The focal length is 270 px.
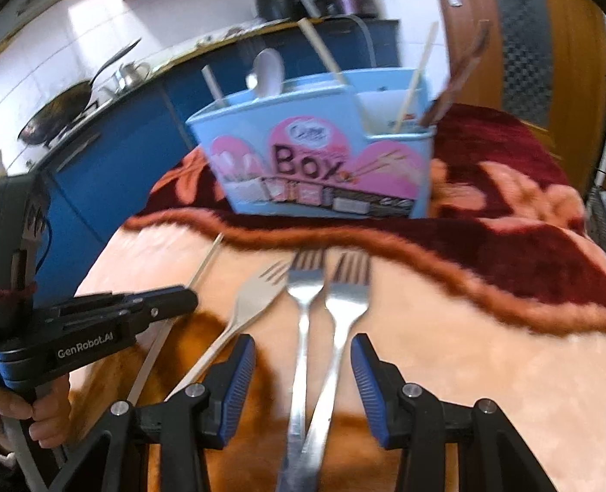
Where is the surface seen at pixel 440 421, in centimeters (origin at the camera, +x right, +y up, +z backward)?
(4.0, -4.9, -5.6)

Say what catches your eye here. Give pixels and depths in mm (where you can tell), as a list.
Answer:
- wooden door (517,38)
- pale fork (240,315): 164 mm

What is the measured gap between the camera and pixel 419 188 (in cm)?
17.7

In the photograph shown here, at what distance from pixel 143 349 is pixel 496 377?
0.782ft

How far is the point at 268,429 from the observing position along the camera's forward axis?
113 mm

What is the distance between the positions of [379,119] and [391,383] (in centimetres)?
19.6

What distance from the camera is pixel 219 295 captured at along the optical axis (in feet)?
0.61

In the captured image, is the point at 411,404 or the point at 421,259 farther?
the point at 421,259

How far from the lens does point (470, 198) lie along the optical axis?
20.7cm

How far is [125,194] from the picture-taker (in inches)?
24.32

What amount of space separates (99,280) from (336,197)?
0.29 meters

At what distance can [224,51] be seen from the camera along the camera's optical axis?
2.011 ft

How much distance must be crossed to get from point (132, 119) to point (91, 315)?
2.207ft

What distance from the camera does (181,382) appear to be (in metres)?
0.14

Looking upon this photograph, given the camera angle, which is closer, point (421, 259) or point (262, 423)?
point (262, 423)

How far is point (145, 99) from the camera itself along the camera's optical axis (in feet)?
1.78

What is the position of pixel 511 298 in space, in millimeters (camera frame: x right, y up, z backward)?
(128, -28, -123)
